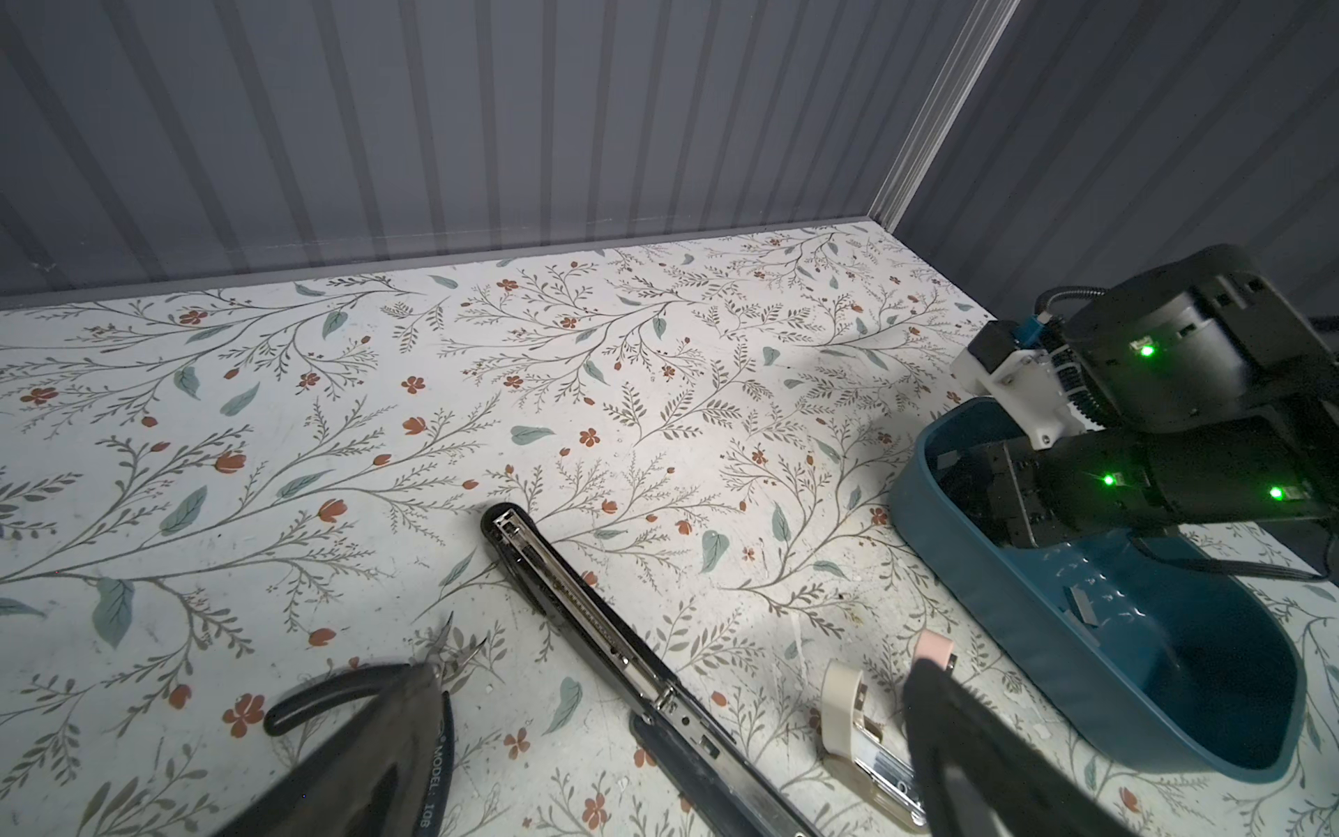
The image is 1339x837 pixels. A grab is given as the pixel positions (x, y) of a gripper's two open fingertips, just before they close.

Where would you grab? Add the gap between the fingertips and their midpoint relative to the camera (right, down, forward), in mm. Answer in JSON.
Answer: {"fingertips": [[331, 661], [341, 734]], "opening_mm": 34, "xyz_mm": [-168, 131, 236]}

